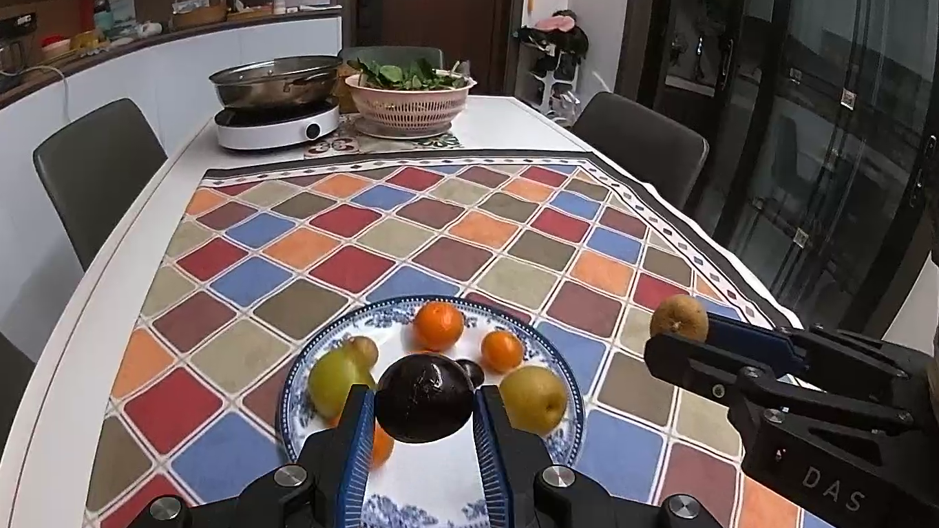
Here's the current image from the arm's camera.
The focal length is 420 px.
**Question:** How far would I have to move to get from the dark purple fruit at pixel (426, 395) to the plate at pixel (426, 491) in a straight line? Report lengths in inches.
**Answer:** 6.5 inches

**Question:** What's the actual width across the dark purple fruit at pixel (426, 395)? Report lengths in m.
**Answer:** Approximately 0.028 meters.

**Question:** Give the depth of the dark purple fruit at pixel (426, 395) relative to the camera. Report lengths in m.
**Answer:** 0.110 meters, roughly.

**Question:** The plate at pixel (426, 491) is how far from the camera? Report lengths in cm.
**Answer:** Somewhere near 24.4 centimeters.

